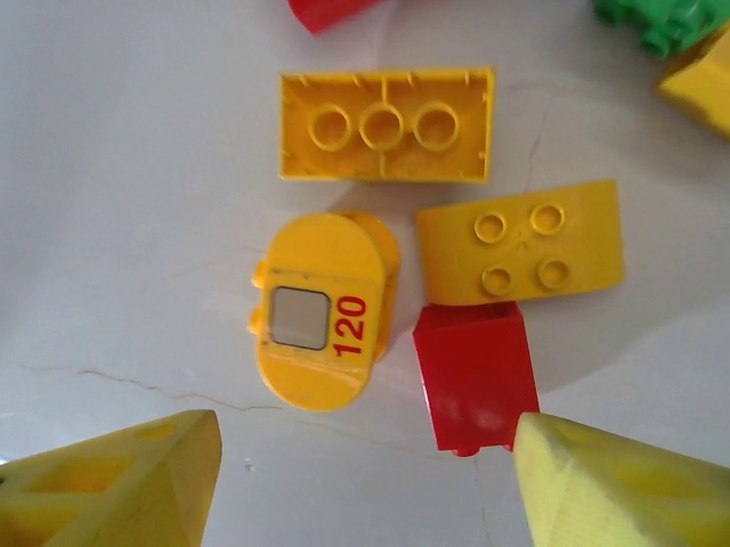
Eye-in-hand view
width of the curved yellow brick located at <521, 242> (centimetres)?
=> 3.1 cm.
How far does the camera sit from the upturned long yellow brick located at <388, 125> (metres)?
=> 0.134 m.
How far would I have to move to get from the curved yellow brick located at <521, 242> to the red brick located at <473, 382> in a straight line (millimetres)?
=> 43 mm.
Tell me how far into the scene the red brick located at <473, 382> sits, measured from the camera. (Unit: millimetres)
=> 129 mm.
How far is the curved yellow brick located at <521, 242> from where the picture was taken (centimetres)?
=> 13.1 cm.
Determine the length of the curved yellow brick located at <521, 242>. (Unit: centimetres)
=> 6.0 cm.
